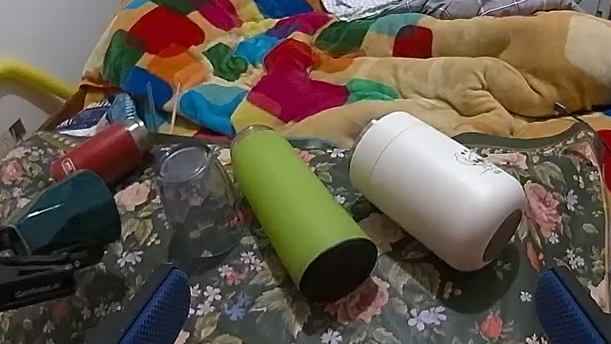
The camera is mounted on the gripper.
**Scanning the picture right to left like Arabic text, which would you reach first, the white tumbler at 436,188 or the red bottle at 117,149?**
the white tumbler

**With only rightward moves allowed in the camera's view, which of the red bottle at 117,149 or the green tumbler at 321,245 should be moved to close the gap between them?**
the red bottle

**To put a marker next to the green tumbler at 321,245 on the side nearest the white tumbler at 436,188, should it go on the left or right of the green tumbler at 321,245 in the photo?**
right

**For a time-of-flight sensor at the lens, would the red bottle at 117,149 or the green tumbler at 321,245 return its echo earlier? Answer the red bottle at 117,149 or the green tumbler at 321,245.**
the green tumbler

